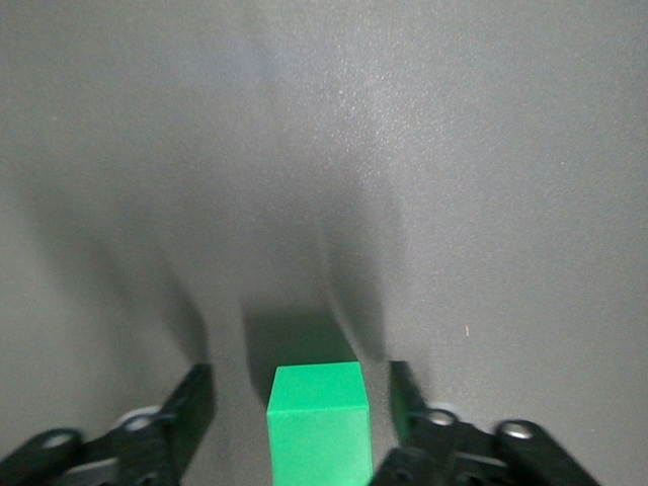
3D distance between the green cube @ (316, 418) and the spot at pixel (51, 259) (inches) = 4.7
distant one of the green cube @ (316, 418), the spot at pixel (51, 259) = spot at pixel (51, 259)
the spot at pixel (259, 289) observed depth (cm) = 15.7
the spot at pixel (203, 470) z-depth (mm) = 167
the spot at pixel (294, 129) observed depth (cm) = 14.9
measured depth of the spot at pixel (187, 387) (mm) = 135
